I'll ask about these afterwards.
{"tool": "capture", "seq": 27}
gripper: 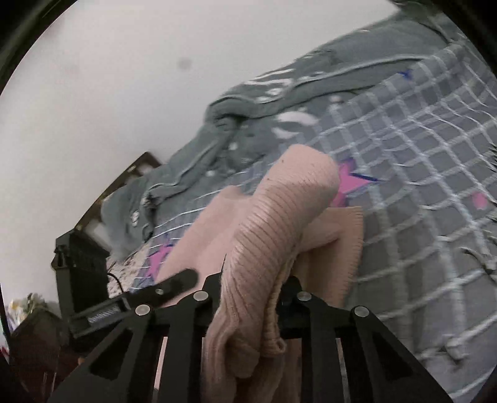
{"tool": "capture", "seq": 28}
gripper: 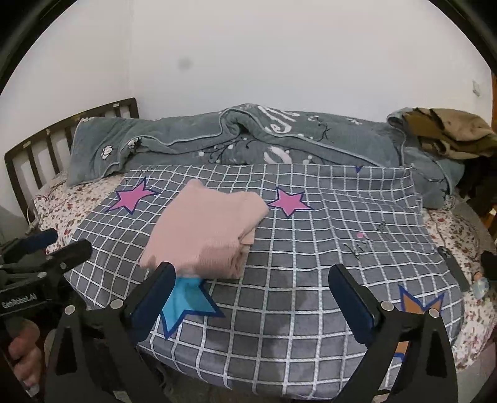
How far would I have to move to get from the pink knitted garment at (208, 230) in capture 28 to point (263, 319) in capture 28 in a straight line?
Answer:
about 6.8 inches
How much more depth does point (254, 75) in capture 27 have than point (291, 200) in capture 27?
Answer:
about 21.9 inches
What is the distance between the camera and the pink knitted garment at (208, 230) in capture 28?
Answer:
about 12.6 inches
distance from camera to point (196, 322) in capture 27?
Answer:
about 2.6 inches
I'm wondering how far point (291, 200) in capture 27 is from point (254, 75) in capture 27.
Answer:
about 31.0 inches
